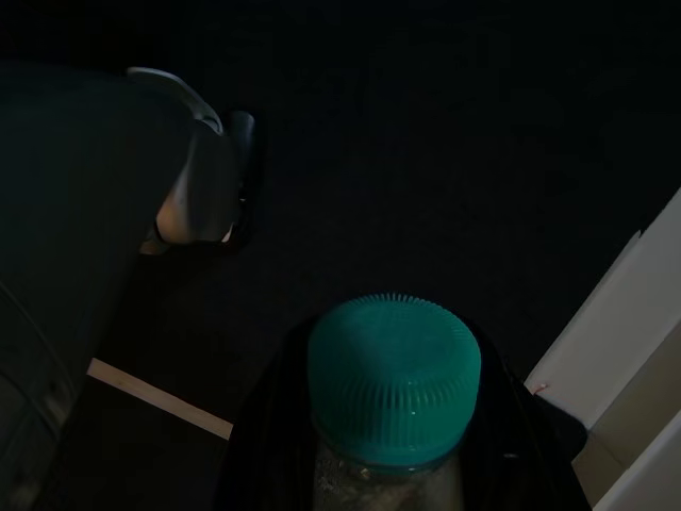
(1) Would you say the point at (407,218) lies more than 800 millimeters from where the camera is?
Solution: No
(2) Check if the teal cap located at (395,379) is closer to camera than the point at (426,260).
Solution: Yes
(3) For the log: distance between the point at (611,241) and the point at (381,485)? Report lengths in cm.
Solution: Around 66.8 centimeters, point to point.
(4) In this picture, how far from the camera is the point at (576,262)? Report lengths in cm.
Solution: I'd estimate 61.9 centimeters.
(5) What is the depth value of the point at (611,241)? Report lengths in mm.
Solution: I'd say 615 millimeters.
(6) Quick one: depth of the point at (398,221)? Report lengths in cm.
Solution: Approximately 60.3 centimeters.
